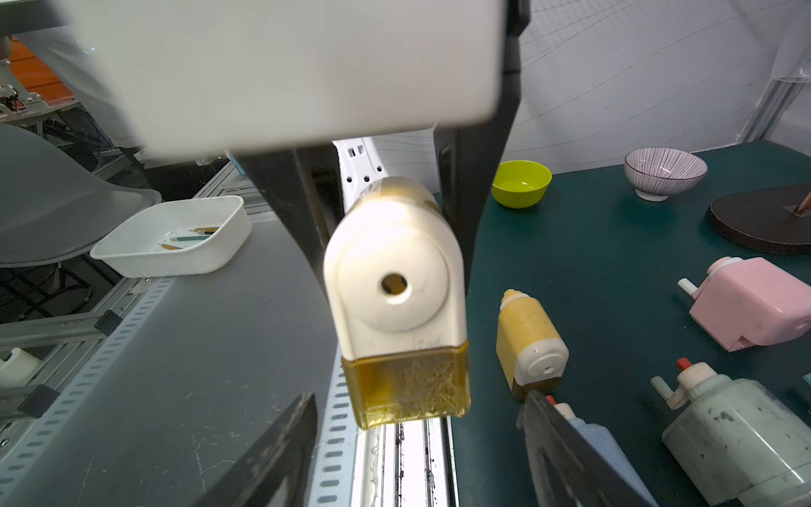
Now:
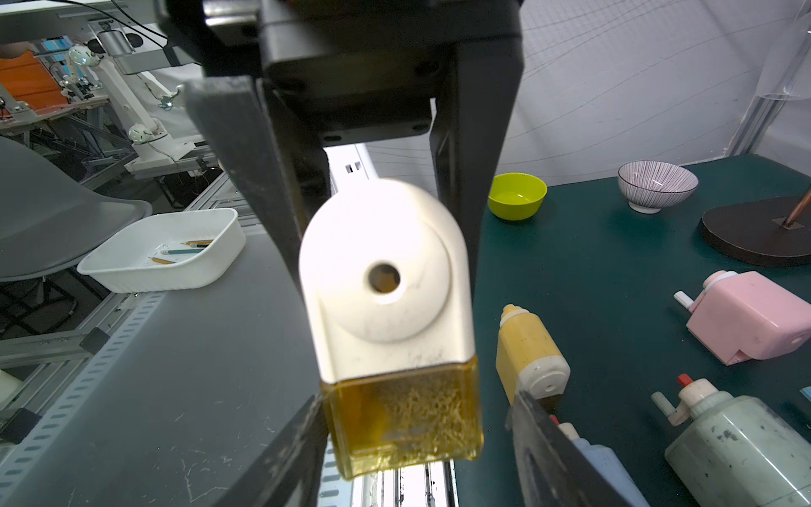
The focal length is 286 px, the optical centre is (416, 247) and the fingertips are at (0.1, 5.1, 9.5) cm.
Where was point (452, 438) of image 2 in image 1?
[446, 400]
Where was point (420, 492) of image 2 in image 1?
[419, 468]
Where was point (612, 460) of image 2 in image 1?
[607, 439]
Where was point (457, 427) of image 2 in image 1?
[450, 392]
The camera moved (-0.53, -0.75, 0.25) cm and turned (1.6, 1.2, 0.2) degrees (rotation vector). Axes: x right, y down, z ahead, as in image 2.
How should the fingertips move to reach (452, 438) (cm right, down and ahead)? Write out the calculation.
Match in image 1: (446, 400)
Lens distortion: small
Without the rotation = (446, 400) rotated by (-1.6, -1.2, -0.2) degrees = (441, 410)
Disparity in y = 410 - 438 = -28 px
Pixels from centre = 410 - 247 = 163 px
Depth = (focal length * move down - pixels from centre * move ahead) / disparity = (286 * (-0.75) - 163 * 0.25) / (-28) = (-214.5 - 40.75) / (-28) = -255.25 / (-28) = 9.1 cm
Right of the camera: about 1.2 cm
Down from the camera: about 5.7 cm
Offset = (right, down, depth) - fingertips = (1.2, 5.7, 9.1) - (0.1, 5.1, 9.5) = (1.1, 0.6, -0.4) cm
If I closed now, would that point be between the fingertips? yes
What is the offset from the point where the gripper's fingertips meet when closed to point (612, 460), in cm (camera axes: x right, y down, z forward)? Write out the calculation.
Match in image 1: (607, 439)
Lens distortion: small
Without the rotation = (607, 439) rotated by (-1.6, -1.2, -0.2) degrees = (603, 447)
Disparity in y = 447 - 460 = -13 px
Pixels from centre = 447 - 247 = 200 px
Depth = (focal length * move down - pixels from centre * move ahead) / disparity = (286 * (-0.75) - 200 * 0.25) / (-13) = (-214.5 - 50) / (-13) = -264.5 / (-13) = 20.3 cm
Right of the camera: about 14.0 cm
Down from the camera: about 14.2 cm
Offset = (right, down, depth) - fingertips = (14.0, 14.2, 20.3) - (0.1, 5.1, 9.5) = (13.9, 9.1, 10.8) cm
If I closed now, would that point be between the fingertips? no
